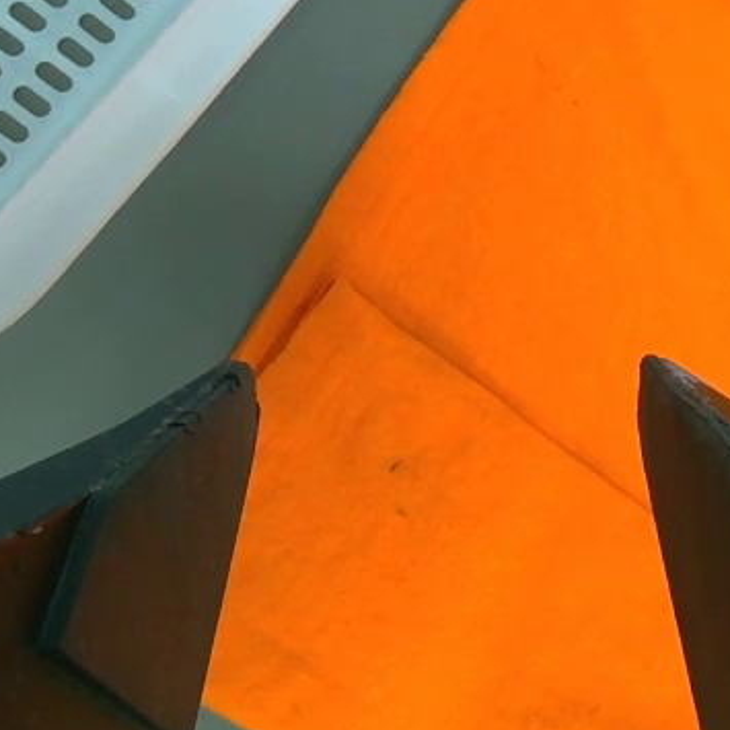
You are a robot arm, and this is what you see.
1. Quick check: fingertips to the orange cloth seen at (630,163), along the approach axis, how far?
5.6 inches
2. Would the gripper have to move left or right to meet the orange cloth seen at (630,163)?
right
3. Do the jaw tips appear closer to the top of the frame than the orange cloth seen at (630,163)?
no
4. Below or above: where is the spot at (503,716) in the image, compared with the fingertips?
below
